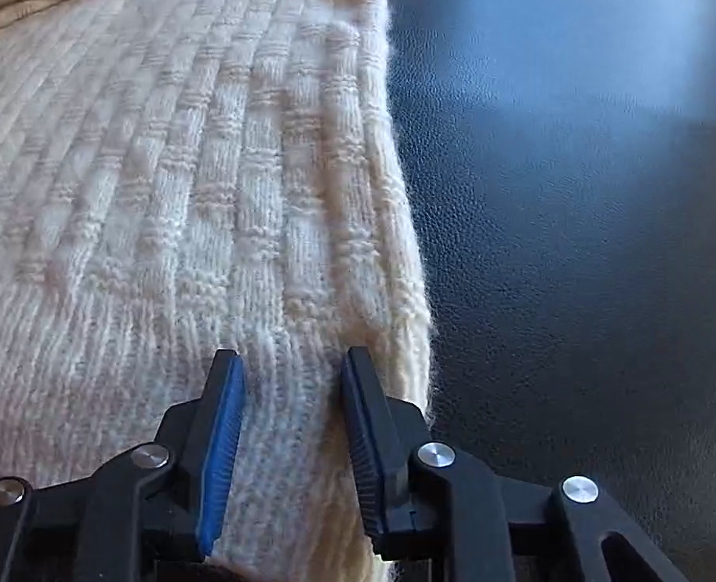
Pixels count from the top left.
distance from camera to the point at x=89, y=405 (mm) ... 117
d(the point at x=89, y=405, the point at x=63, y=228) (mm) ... 71
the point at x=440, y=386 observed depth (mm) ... 138
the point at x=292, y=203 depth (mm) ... 155
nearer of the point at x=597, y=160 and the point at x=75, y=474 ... point at x=75, y=474
